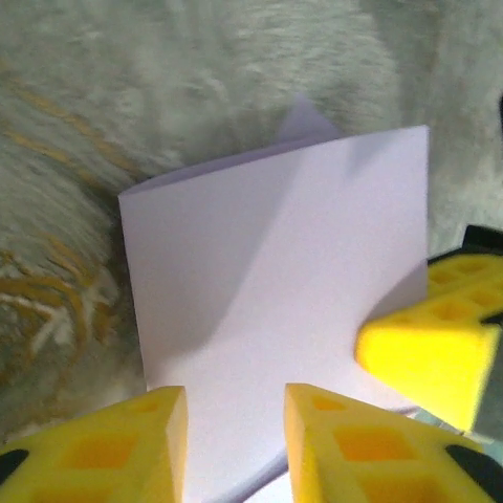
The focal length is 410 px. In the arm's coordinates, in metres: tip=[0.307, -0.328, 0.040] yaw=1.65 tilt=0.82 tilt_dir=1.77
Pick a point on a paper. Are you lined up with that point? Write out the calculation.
Paper: at (262, 259)
Going straight down, the gripper lands at: (188, 377)
Gap right in the image ≈ 0.024 m
Gap up in the image ≈ 0.025 m
Image right, in the arm's axes = (cos(yaw), sin(yaw)) = (cos(1.65), sin(1.65)) = (-0.079, 0.997)
Image up, in the arm's axes = (-sin(yaw), cos(yaw)) = (-0.997, -0.079)
Move = gap right × image right + gap up × image up = 0.024 × (-0.079, 0.997) + 0.025 × (-0.997, -0.079) = (-0.027, 0.022) m
Target = tip + move = (0.307, -0.328) + (-0.027, 0.022) = (0.280, -0.306) m
Distance to move = √((-0.027)² + 0.022²) = 0.035 m
Lined up (within 0.02 m)? 0.035 ≥ 0.02, so no
